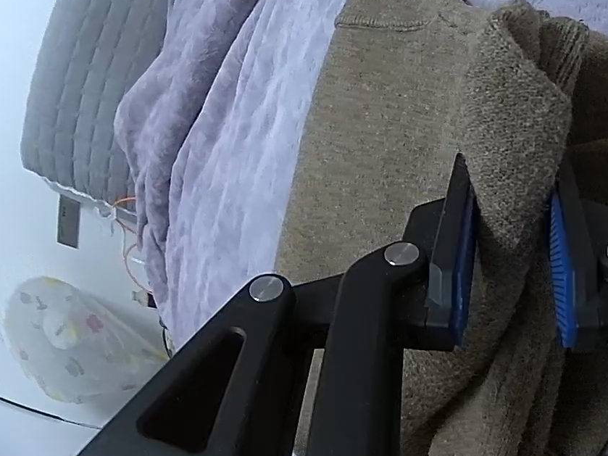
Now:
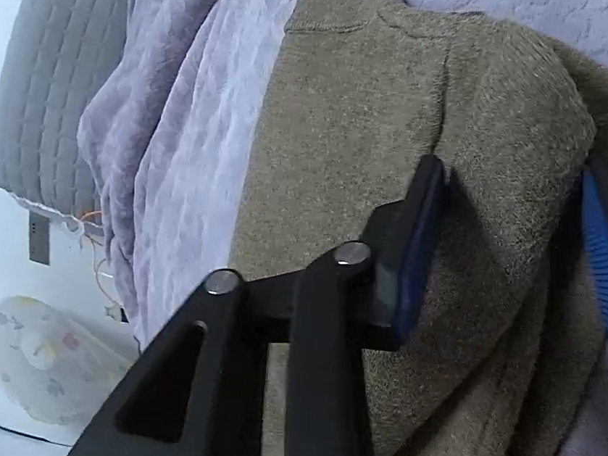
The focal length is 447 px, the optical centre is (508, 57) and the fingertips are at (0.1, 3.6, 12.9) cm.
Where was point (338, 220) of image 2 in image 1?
[397, 218]
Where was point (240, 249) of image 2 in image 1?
[290, 244]
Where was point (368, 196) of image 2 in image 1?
[427, 194]
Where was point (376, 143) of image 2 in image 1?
[438, 142]
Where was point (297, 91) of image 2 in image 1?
[350, 87]
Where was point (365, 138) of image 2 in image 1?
[426, 137]
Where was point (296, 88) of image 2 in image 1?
[348, 84]
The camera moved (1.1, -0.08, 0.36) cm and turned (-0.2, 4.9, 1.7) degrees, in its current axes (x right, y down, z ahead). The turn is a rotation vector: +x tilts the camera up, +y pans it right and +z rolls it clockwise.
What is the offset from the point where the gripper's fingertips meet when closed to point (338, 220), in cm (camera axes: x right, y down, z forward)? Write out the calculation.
Match in image 1: (397, 218)
Lens distortion: too large to triangulate
Depth ~ 16.6 cm
Right of the camera ~ -7.0 cm
Down from the camera ~ 6.7 cm
Offset = (right, down, depth) - fingertips = (-7.0, 6.7, 16.6) - (0.1, 3.6, 12.9) = (-7.1, 3.1, 3.7) cm
Between the fingers? no
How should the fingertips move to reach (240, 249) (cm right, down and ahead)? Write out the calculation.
Match in image 1: (290, 244)
Lens distortion: too large to triangulate
Depth ~ 19.6 cm
Right of the camera ~ -14.7 cm
Down from the camera ~ 10.5 cm
Offset = (right, down, depth) - fingertips = (-14.7, 10.5, 19.6) - (0.1, 3.6, 12.9) = (-14.8, 6.9, 6.7) cm
Between the fingers? no
